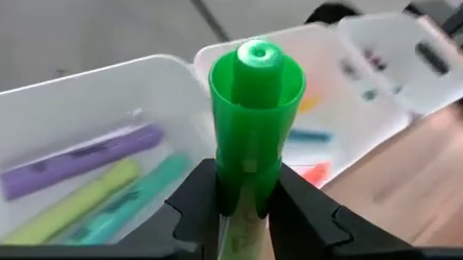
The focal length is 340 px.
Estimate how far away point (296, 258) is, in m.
0.07
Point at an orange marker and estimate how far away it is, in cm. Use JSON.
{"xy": [317, 173], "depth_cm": 32.3}
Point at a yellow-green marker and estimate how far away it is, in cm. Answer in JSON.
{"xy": [43, 227], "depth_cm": 21.0}
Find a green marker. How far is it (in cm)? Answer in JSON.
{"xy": [257, 76], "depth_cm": 6.4}
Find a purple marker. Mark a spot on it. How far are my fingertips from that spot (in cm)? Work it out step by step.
Where the fingertips would meet: at (247, 180), depth ≈ 11.0 cm
Purple marker: at (31, 176), depth ≈ 22.0 cm
Ahead = object depth - fingertip depth = 22.0 - 11.0 = 11.0 cm
Right of the fingertips ≈ -13.1 cm
Down from the fingertips ≈ 1.8 cm
Straight-line distance = √(ahead² + right² + down²) = √(11.0² + (-13.1)² + 1.8²) = 17.2 cm
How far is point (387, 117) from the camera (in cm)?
33.7
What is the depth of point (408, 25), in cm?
47.4
